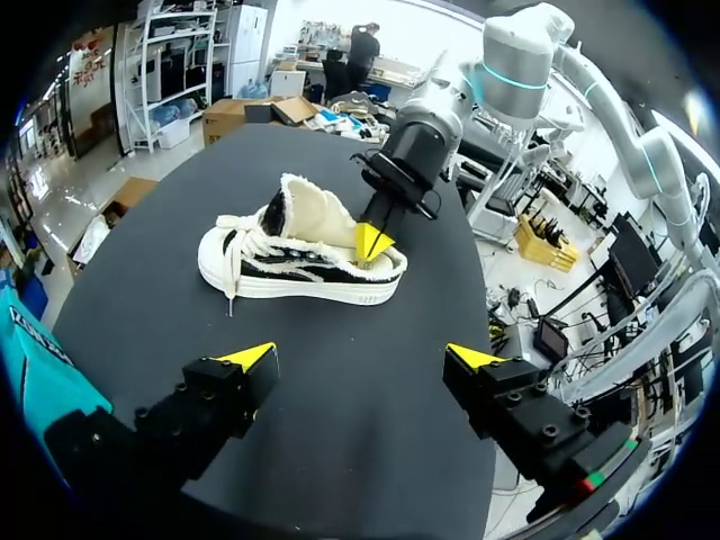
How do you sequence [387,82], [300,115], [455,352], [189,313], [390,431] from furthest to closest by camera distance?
[387,82] → [300,115] → [189,313] → [390,431] → [455,352]

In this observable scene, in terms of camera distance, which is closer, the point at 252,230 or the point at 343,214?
the point at 252,230

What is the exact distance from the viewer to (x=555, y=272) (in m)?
1.928

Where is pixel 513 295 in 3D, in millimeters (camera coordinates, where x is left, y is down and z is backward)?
(-1097, 226, -1467)

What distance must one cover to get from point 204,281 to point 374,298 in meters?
0.221

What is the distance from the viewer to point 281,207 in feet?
0.665

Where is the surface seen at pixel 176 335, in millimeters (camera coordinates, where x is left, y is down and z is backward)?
(215, 83, -203)

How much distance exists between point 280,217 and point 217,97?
3.883 m

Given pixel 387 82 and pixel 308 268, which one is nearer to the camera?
pixel 308 268

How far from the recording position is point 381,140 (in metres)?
1.370

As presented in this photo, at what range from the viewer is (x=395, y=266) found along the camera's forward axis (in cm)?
30.2

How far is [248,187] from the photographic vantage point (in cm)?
39.4

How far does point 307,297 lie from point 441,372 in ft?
0.619

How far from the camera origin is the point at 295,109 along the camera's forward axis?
1.213 m

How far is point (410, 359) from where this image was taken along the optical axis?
10.26 inches

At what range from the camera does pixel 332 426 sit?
0.195 metres

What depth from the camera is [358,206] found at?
422 millimetres

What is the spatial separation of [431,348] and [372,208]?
18.4 cm

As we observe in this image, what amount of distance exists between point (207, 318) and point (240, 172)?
12.87 inches

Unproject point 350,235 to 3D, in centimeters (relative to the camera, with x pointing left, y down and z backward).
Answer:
(1.5, -3.6, -30.0)

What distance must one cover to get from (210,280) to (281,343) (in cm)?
11.7

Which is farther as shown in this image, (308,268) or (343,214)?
(343,214)

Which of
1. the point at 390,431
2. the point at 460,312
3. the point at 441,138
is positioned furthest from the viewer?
the point at 460,312
